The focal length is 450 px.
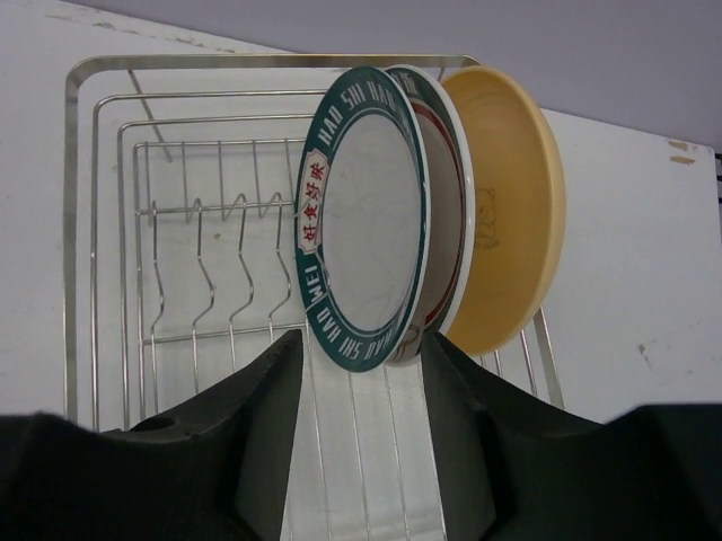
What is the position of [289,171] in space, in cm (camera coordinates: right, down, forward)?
(-7.2, -9.5, 41.2)

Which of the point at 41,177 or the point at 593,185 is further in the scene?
the point at 593,185

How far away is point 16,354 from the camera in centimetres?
34.4

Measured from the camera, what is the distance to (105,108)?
0.402m

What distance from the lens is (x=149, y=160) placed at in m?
0.398

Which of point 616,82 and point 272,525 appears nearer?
point 272,525

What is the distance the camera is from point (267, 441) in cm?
9.6

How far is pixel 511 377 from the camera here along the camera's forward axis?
0.407 meters

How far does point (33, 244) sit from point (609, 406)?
534 mm

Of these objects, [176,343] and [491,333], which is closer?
[491,333]

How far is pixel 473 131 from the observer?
30.8 cm

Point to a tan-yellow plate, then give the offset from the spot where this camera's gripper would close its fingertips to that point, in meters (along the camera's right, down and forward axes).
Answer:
(508, 215), offset (0.093, -0.060, 0.136)

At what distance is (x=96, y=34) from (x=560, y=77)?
454mm

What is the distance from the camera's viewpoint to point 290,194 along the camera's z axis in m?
0.411

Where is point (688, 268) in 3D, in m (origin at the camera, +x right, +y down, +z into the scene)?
(0.348, -0.005, 0.473)

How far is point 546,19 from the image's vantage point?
382 mm

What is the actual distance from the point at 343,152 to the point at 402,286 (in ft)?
0.411

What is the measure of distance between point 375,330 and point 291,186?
0.185 m

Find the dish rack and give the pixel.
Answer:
(79, 225)
